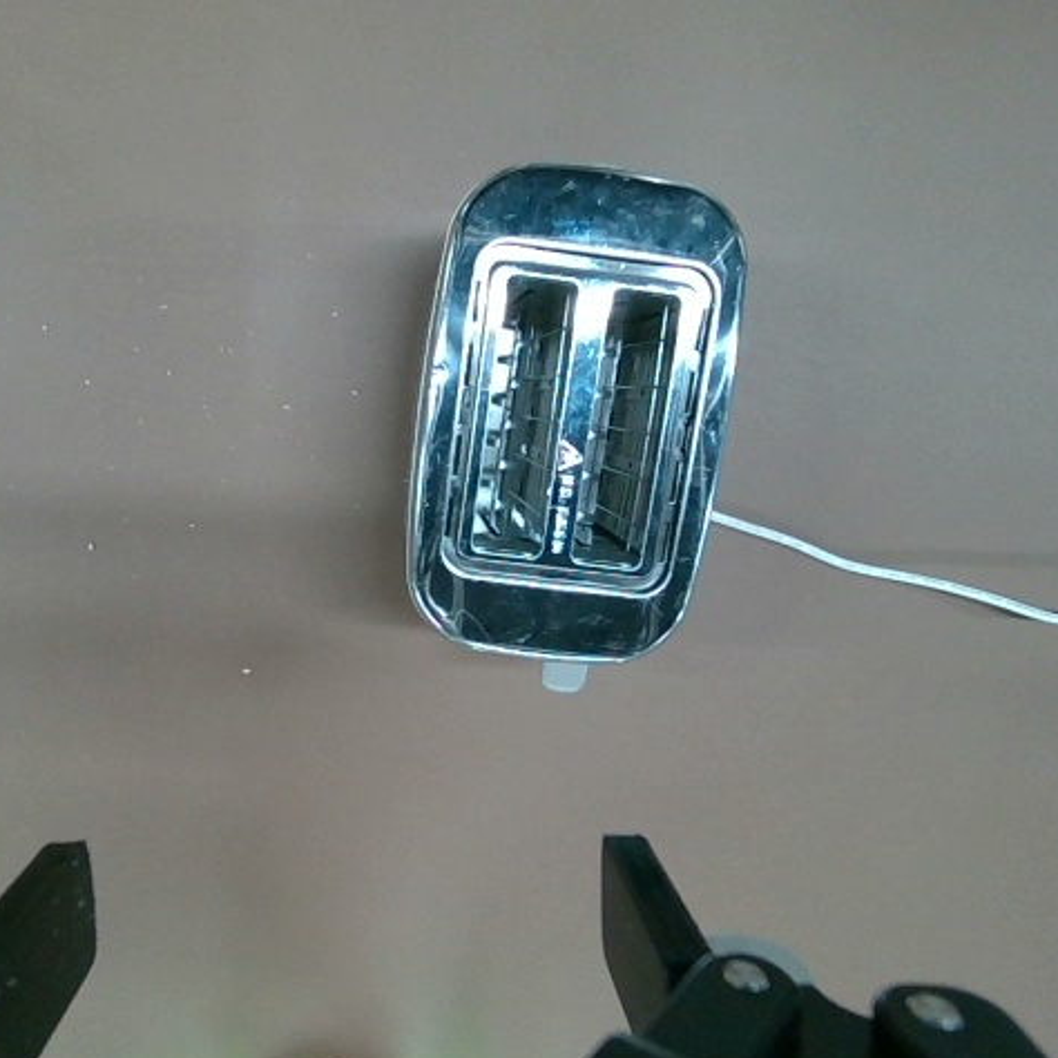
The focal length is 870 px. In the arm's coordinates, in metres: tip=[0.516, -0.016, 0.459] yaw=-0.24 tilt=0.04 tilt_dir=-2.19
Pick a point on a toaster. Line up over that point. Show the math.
Toaster: at (579, 447)
Spot straight below the gripper: (392, 525)
Gap right in the picture ~ 0.098 m
Gap up in the picture ~ 0.063 m
Picture right, in the arm's axes = (cos(yaw), sin(yaw)) = (cos(-0.24), sin(-0.24)) = (0.971, -0.238)
Picture up, in the arm's axes = (-sin(yaw), cos(yaw)) = (0.238, 0.971)
Move = gap right * picture right + gap up * picture up = 0.098 * (0.971, -0.238) + 0.063 * (0.238, 0.971) = (0.110, 0.038) m
Target = tip + move = (0.516, -0.016) + (0.110, 0.038) = (0.626, 0.022) m
Distance to move = sqrt(0.110**2 + 0.038**2) = 0.116 m
Lined up before the move (within 0.02 m)? 0.116 >= 0.02, so no
